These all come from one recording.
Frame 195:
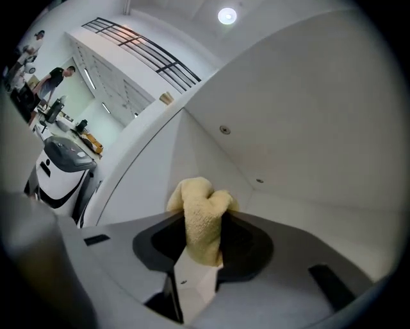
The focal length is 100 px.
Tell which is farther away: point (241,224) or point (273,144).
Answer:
point (273,144)
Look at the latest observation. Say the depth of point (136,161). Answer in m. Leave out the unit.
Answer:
0.091
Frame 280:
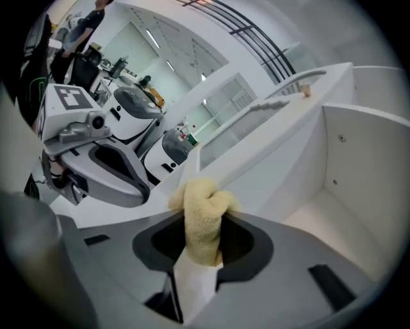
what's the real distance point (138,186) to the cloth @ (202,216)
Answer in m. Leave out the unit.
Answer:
0.069
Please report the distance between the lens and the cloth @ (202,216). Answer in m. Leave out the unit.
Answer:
0.075
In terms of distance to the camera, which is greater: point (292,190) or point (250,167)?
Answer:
point (292,190)
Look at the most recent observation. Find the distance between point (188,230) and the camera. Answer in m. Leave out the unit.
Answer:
0.081
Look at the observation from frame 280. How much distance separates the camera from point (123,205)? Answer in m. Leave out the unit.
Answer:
0.073
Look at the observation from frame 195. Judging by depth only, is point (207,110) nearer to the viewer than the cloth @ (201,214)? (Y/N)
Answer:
N
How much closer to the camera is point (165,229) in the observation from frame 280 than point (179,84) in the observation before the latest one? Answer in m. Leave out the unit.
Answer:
1.713
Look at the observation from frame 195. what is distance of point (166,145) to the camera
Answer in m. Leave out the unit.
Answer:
0.110
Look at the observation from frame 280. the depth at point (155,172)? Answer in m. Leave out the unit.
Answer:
0.910
